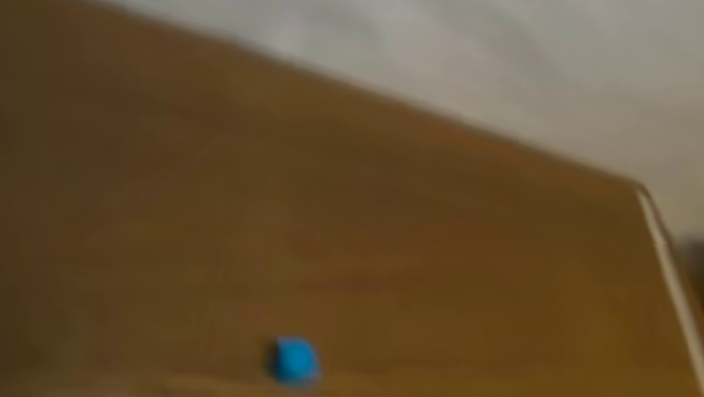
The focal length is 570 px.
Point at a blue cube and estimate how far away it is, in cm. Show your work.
Location: (295, 359)
Opposite edges: (296, 338), (296, 383)
Size in pixels = 383 - 338 = 45 px
Physical size ~ 3.6 cm
Depth = focal length * physical size / size in pixels = 570 * 3.6 / 45 = 45.6 cm
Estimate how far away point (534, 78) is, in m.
0.767
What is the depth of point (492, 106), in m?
0.805
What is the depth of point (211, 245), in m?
0.489
